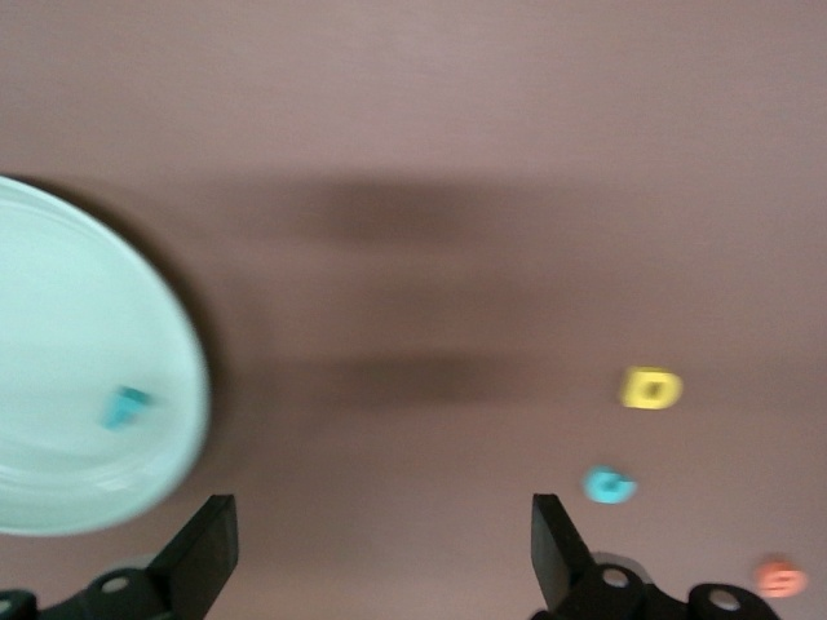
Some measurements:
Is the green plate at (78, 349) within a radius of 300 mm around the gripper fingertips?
Yes

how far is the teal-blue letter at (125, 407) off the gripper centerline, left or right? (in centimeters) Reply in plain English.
The lateral move that lines the hand up with the teal-blue letter at (125, 407) is 14.6 cm left.

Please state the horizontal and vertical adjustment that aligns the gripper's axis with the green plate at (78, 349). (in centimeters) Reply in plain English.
In the tool frame, pointing the fingers straight at the green plate at (78, 349) calls for a shift of 16.7 cm left and 3.6 cm up.

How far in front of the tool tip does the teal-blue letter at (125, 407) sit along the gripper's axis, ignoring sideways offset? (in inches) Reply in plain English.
The forward distance from the fingertips along the approach axis to the teal-blue letter at (125, 407) is 4.0 in.

